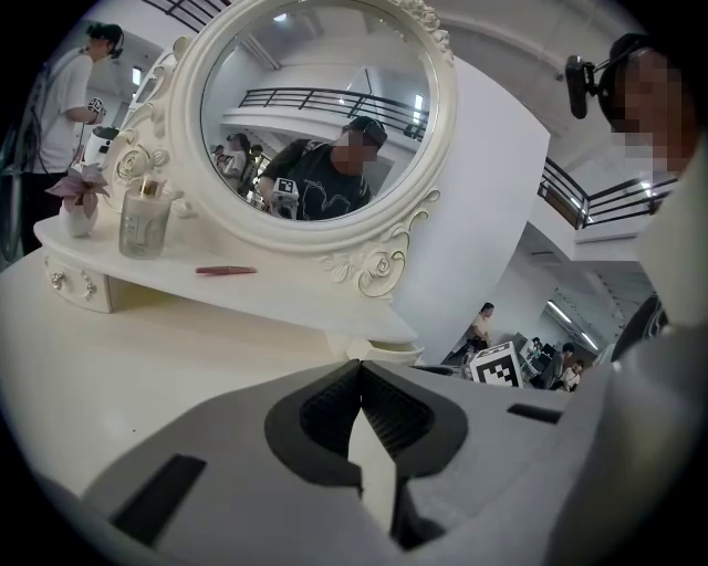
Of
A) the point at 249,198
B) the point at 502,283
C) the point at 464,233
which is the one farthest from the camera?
the point at 502,283

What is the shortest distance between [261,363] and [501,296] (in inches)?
148.29

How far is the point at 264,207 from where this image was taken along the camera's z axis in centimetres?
24.7

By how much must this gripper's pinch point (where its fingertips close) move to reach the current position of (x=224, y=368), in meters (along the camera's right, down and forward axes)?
(-0.186, 0.067, 0.064)

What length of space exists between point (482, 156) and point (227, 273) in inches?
38.47

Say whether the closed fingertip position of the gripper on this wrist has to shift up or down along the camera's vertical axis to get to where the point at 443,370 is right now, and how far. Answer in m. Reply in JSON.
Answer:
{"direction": "down", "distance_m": 0.110}

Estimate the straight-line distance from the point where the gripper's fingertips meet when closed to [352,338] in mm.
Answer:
206

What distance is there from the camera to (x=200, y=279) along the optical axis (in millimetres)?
166

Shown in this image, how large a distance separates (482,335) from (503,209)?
249.3 cm

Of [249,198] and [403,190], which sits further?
[403,190]

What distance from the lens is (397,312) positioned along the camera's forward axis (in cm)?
70.0

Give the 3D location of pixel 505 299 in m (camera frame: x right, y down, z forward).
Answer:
(2.860, 0.373, 2.569)

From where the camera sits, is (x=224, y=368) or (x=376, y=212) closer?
(x=224, y=368)

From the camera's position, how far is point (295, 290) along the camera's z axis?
11.62 inches

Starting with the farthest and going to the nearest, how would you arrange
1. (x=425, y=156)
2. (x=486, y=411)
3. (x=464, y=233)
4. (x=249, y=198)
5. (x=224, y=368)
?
(x=464, y=233)
(x=425, y=156)
(x=249, y=198)
(x=224, y=368)
(x=486, y=411)

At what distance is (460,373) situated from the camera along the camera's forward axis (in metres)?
0.230

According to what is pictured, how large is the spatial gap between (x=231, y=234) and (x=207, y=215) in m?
0.050

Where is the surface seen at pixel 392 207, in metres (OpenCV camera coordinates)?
(0.072, -0.146, 0.316)

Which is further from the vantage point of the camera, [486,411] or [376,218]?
[376,218]

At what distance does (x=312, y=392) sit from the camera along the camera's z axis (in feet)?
0.203

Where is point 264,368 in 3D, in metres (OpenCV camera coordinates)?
(-0.136, 0.133, 0.213)

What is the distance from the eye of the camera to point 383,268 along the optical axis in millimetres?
366

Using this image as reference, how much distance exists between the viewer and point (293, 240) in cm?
26.9

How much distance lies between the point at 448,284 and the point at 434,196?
1.328 feet

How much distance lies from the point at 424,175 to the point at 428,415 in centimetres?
39.7

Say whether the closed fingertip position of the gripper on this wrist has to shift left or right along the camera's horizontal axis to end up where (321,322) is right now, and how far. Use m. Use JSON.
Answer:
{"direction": "left", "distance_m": 0.061}

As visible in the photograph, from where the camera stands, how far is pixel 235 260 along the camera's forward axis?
0.811ft
